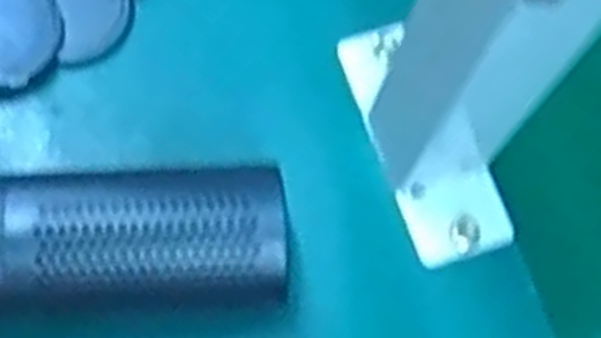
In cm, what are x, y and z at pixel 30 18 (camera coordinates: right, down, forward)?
(-11.3, -6.3, 43.6)

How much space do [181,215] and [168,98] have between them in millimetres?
85

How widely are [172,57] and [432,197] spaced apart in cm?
12.2

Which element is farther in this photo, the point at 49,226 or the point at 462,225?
the point at 462,225

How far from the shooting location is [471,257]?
0.430m

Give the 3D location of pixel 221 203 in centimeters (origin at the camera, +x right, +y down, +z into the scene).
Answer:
(-2.8, 1.2, 37.4)

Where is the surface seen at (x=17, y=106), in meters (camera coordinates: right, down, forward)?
(-0.117, -0.026, 0.430)

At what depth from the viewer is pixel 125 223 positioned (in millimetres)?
370

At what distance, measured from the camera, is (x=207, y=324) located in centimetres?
40.2

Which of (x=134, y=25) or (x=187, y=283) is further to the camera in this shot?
(x=134, y=25)

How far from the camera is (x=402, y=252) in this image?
427mm

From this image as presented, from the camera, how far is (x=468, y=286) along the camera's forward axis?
427mm

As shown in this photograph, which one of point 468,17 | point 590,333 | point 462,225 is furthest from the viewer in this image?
point 468,17

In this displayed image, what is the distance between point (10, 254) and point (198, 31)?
136 millimetres

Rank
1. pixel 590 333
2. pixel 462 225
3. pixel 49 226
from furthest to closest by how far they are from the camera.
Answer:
1. pixel 590 333
2. pixel 462 225
3. pixel 49 226

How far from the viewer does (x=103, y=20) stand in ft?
1.457

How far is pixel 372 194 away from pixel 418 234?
0.024 m

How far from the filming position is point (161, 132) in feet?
1.437

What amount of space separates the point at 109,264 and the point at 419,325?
0.413 ft

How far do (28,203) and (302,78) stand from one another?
135mm

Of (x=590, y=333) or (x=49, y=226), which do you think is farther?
(x=590, y=333)

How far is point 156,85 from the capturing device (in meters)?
0.442

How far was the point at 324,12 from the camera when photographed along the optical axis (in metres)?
0.454
